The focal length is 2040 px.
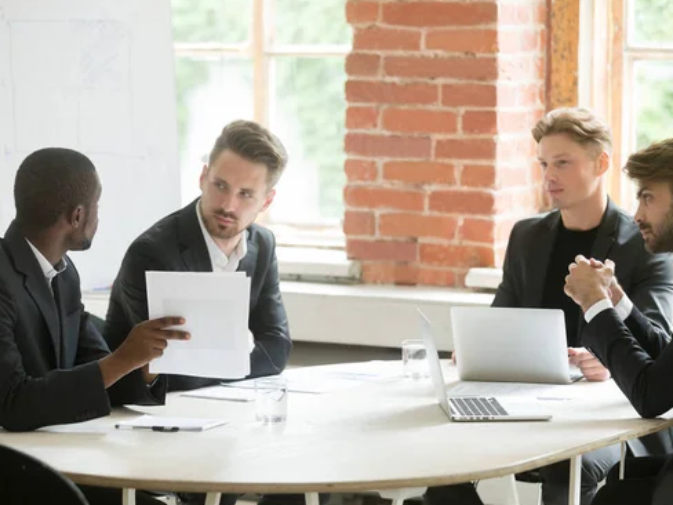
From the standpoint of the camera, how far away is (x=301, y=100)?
7808mm

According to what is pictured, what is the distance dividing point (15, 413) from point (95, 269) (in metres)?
2.77

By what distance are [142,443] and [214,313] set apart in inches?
15.0

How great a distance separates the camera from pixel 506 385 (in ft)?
17.7

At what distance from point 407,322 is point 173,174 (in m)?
0.96

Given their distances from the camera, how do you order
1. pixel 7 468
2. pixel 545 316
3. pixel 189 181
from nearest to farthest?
pixel 7 468, pixel 545 316, pixel 189 181

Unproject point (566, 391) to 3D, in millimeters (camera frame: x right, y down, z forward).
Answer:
(596, 360, 5301)

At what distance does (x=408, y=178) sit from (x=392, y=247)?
276 mm

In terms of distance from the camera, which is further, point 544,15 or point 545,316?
point 544,15

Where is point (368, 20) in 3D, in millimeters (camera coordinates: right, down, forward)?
(114, -815, 7173)

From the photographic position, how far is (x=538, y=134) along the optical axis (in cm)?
630

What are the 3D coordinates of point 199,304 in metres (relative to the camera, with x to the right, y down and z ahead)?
(-0.31, 0.12, 4.62)

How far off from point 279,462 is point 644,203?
153 centimetres

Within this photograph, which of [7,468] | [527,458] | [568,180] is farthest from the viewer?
[568,180]

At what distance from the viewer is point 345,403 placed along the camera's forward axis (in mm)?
5088

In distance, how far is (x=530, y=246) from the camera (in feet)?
20.8

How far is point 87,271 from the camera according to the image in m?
7.23

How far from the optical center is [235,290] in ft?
15.1

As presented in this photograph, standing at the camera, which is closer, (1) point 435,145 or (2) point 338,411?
(2) point 338,411

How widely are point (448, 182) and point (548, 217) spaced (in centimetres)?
77

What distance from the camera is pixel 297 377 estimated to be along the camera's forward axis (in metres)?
5.66

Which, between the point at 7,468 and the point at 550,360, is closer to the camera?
the point at 7,468

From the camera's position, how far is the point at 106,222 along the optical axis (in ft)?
23.5
